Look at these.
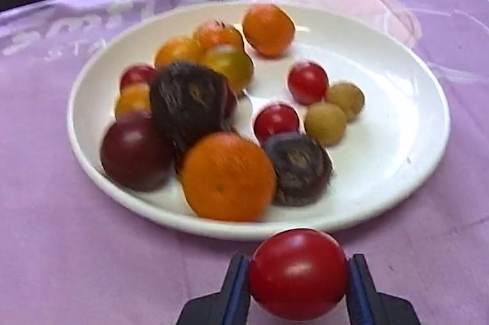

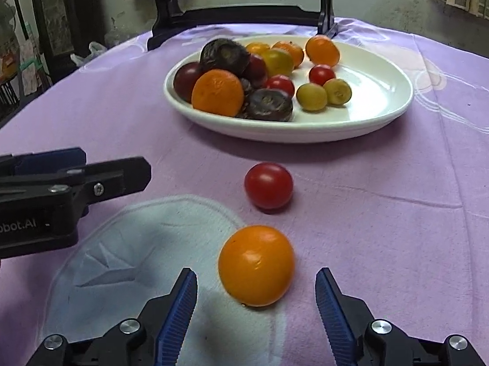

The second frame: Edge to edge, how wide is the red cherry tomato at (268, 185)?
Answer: 3.0cm.
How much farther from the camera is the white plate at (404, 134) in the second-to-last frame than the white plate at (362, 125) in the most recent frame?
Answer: 8.4cm.
